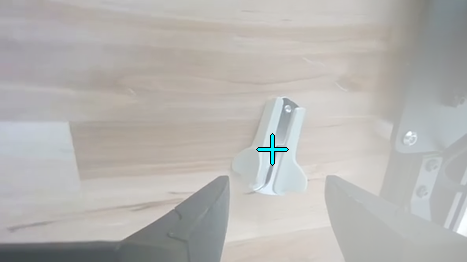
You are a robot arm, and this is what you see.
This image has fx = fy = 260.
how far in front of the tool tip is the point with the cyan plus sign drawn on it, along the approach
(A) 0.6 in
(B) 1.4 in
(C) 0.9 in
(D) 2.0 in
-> D
